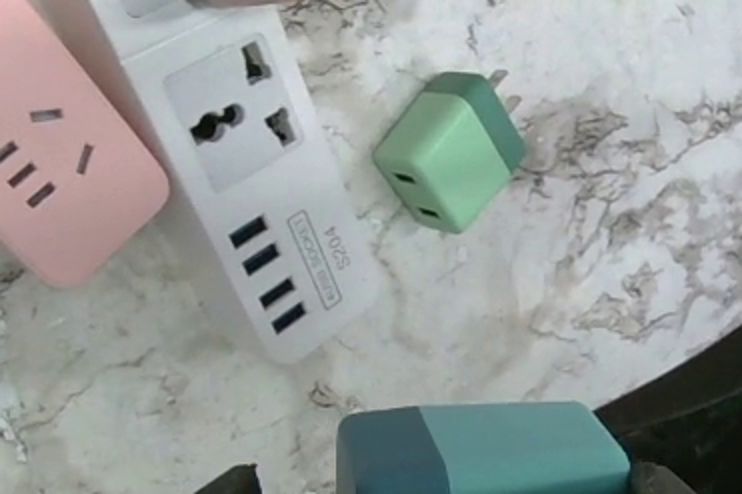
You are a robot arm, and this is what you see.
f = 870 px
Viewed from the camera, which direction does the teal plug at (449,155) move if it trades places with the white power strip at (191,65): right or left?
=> left
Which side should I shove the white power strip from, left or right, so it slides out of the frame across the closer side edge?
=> right
